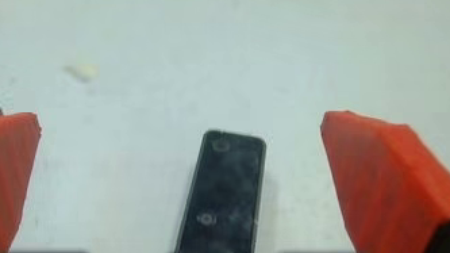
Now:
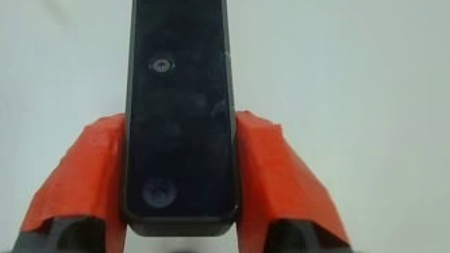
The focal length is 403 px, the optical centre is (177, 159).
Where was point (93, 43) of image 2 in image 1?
[115, 106]
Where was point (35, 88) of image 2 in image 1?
[66, 146]
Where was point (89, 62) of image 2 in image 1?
[113, 123]
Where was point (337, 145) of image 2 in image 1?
[330, 195]
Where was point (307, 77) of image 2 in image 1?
[301, 136]
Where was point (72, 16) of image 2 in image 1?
[94, 81]
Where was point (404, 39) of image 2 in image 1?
[380, 102]
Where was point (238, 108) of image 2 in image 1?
hidden
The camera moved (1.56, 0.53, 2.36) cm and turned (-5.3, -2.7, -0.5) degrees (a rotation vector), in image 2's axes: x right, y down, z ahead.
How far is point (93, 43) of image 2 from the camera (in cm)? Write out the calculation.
Same point in image 1: (115, 106)
Lens distortion: small
Without the rotation = (115, 106) rotated by (5.3, 2.7, 0.5) degrees = (134, 67)
Parallax in x = 134 − 93 = 41 px
Pixels from centre = 134 − 177 = -43 px
Depth = (focal length × move right − pixels from centre × move ahead) / parallax = (403 × 1.56 − (-43) × 2.36) / 41 = (628.68 − (-101.48)) / 41 = 730.16 / 41 = 17.8 cm
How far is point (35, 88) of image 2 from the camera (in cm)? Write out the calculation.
Same point in image 1: (66, 146)
Lens distortion: small
Without the rotation = (66, 146) rotated by (5.3, 2.7, 0.5) degrees = (86, 108)
Parallax in x = 86 − 35 = 51 px
Pixels from centre = 86 − 177 = -91 px
Depth = (focal length × move right − pixels from centre × move ahead) / parallax = (403 × 1.56 − (-91) × 2.36) / 51 = (628.68 − (-214.76)) / 51 = 843.44 / 51 = 16.5 cm
